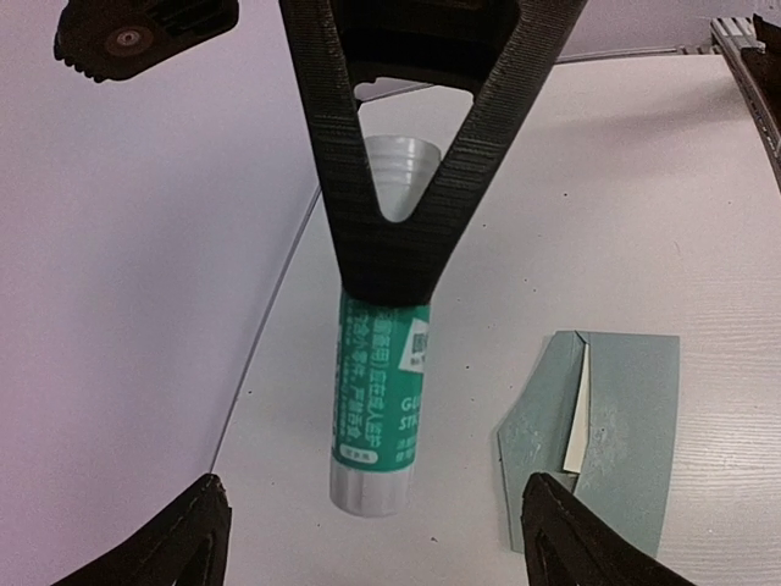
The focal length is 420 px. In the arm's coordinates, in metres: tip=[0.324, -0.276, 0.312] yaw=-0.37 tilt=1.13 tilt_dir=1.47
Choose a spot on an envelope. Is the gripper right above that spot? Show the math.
Envelope: pixel (622, 427)
Spot straight below the gripper: (378, 500)
Error right in the image ≈ 0.085 m
Error up in the image ≈ 0.068 m
Image right, in the arm's axes = (cos(yaw), sin(yaw)) = (cos(-0.37), sin(-0.37)) = (0.932, -0.362)
Image up, in the arm's axes = (-sin(yaw), cos(yaw)) = (0.362, 0.932)
Move = error right · image right + error up · image up = 0.085 · (0.932, -0.362) + 0.068 · (0.362, 0.932) = (0.104, 0.033) m
Target = tip + move = (0.324, -0.276) + (0.104, 0.033) = (0.428, -0.243) m
Length of the move = √(0.104² + 0.033²) = 0.109 m
Lined up (within 0.02 m)? 0.109 ≥ 0.02, so no
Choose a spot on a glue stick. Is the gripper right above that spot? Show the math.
Glue stick: pixel (380, 391)
Spot straight below the gripper: (378, 500)
Error right in the image ≈ 0.014 m
Error up in the image ≈ 0.018 m
Image right, in the arm's axes = (cos(yaw), sin(yaw)) = (cos(-0.37), sin(-0.37)) = (0.932, -0.362)
Image up, in the arm's axes = (-sin(yaw), cos(yaw)) = (0.362, 0.932)
Move = error right · image right + error up · image up = 0.014 · (0.932, -0.362) + 0.018 · (0.362, 0.932) = (0.020, 0.012) m
Target = tip + move = (0.324, -0.276) + (0.020, 0.012) = (0.344, -0.264) m
Length of the move = √(0.020² + 0.012²) = 0.023 m
Lined up (within 0.02 m)? 0.023 ≥ 0.02, so no
